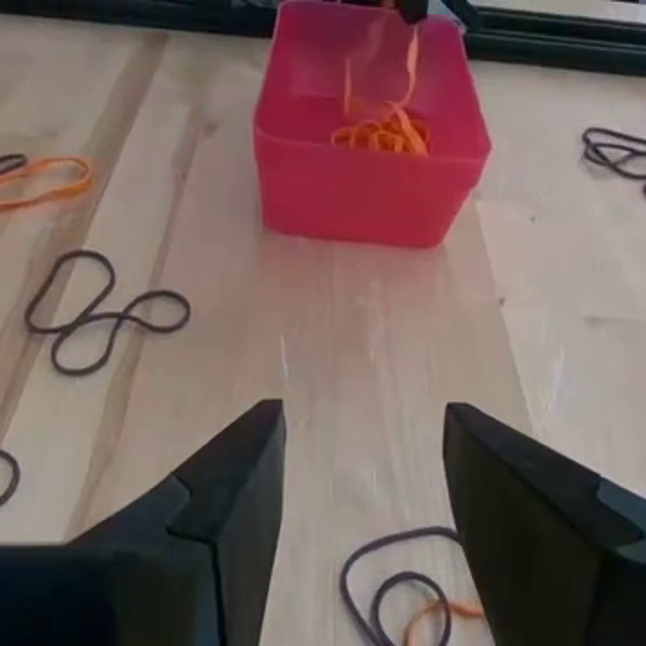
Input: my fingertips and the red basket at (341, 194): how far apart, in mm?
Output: About 226 mm from the red basket at (341, 194).
